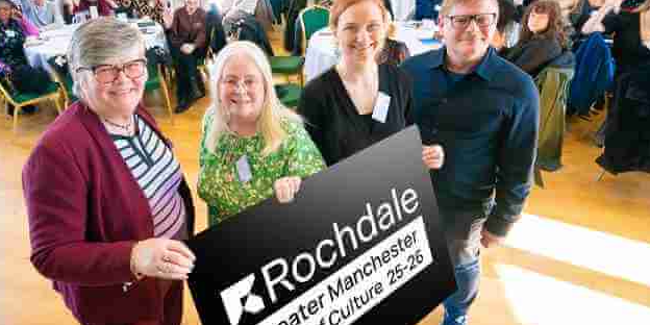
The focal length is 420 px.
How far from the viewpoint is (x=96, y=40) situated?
39.5 inches

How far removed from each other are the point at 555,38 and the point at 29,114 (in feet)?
17.7

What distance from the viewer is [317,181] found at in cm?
102

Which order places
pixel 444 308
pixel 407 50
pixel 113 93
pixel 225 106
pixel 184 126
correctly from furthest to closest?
pixel 184 126
pixel 407 50
pixel 444 308
pixel 225 106
pixel 113 93

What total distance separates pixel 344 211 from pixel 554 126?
2690mm

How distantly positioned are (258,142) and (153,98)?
448 cm

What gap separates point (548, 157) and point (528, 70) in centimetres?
71

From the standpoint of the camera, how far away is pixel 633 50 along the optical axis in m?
3.45

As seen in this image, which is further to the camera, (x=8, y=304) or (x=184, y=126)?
(x=184, y=126)

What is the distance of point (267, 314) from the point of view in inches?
36.9

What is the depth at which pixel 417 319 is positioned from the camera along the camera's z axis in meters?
1.20

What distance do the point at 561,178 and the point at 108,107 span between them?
11.5 feet

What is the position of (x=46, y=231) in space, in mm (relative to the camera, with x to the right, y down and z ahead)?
(-640, 159, 945)

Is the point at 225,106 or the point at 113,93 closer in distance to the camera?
the point at 113,93

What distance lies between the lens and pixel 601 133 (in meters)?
3.97

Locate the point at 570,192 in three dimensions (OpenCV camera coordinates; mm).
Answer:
(1883, 230, 3359)

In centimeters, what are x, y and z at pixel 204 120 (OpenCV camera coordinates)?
(-43, -15, 150)

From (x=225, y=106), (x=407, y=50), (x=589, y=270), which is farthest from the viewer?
(x=407, y=50)

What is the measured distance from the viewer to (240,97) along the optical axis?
4.14 ft

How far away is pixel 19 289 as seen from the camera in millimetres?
2407

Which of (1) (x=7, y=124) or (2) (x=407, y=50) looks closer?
(2) (x=407, y=50)

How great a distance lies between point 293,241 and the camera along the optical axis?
0.98 meters

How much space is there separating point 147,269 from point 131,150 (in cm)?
37
